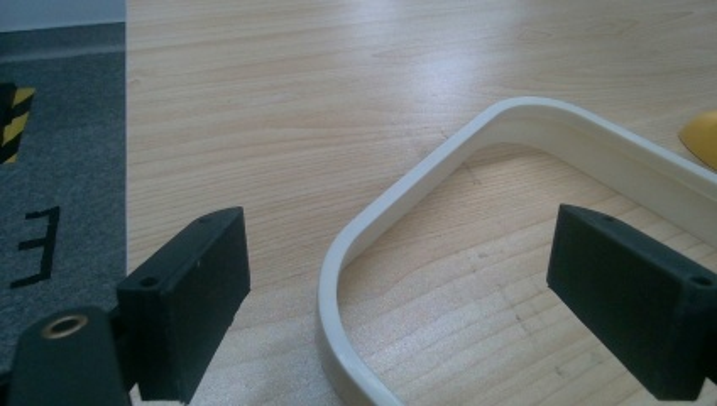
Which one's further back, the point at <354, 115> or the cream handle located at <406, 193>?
The point at <354, 115>

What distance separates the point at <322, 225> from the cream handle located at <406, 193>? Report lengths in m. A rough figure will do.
Approximately 0.04 m

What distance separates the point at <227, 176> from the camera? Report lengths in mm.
Approximately 187 mm

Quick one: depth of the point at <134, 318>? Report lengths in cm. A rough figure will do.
Approximately 6 cm

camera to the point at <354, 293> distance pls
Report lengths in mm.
Approximately 153 mm

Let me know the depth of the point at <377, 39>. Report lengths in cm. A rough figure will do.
Approximately 28 cm

